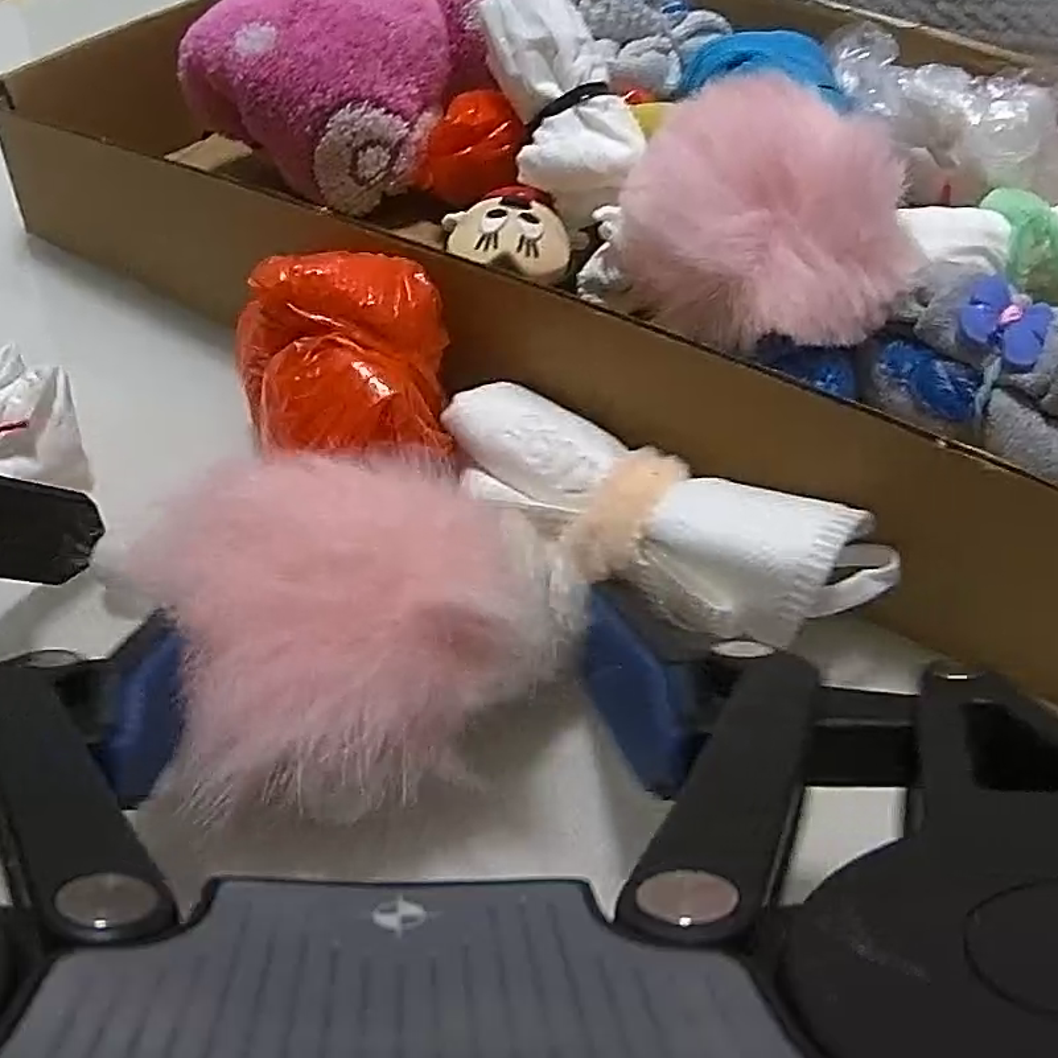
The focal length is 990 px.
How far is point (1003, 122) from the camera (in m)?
0.213
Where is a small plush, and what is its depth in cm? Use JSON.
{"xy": [507, 226], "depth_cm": 21.3}
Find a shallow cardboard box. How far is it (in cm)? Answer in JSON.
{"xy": [1044, 584], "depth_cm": 13.2}
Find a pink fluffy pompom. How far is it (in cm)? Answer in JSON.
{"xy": [757, 209], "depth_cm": 18.8}
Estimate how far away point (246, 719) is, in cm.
11.2
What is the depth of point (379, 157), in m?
0.260
